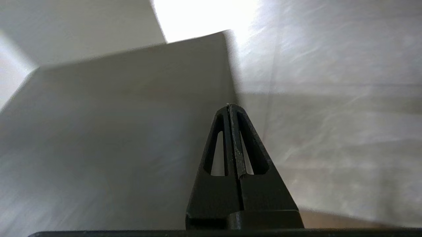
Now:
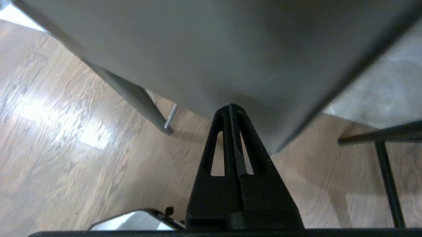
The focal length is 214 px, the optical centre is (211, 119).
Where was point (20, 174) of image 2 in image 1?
out of view
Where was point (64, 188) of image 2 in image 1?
out of view
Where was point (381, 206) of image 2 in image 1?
out of view
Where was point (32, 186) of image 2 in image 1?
out of view
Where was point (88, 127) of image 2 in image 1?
out of view
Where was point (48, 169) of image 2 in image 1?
out of view
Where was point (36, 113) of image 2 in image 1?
out of view
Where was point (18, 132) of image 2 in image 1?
out of view
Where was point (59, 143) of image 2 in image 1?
out of view
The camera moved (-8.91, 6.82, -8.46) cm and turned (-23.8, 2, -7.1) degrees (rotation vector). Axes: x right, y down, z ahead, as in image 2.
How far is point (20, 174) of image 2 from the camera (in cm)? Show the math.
Same point in image 1: out of view, so can't triangulate
Depth by eye ≈ 90.1 cm
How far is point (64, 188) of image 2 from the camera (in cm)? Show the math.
Same point in image 1: out of view, so can't triangulate
Depth by eye ≈ 85.6 cm
